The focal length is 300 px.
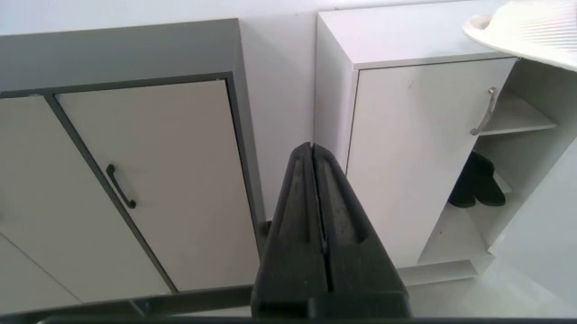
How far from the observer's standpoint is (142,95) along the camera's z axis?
452 millimetres

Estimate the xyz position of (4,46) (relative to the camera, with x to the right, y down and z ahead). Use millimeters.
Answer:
(-565, -240, 573)

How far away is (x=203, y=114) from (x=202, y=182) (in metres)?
0.156

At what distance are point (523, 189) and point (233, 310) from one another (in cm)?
91.2

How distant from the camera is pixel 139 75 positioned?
0.447 meters

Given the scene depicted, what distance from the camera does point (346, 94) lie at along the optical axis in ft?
1.634

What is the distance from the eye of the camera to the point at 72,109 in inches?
17.89

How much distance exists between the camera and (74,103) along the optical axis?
448 mm

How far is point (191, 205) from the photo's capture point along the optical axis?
24.54 inches

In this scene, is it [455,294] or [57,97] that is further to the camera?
[455,294]

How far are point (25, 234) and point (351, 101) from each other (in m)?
0.733

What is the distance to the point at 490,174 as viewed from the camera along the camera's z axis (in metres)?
0.832

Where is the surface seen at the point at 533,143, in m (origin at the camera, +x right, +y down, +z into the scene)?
(0.617, -0.059, 0.735)

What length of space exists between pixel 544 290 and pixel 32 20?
1.636 metres

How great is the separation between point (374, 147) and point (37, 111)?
0.573m

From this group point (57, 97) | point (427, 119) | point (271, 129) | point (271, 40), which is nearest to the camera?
point (57, 97)

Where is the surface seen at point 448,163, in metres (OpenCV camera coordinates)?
(0.340, -0.008, 0.623)

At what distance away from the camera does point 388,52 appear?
47.8cm

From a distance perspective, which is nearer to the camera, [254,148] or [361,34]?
[361,34]

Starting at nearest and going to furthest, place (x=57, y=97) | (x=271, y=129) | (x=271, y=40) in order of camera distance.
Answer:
(x=57, y=97)
(x=271, y=40)
(x=271, y=129)

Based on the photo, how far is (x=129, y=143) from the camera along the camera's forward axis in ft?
1.660

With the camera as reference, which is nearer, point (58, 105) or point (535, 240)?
point (58, 105)

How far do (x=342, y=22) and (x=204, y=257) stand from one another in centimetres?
64.6
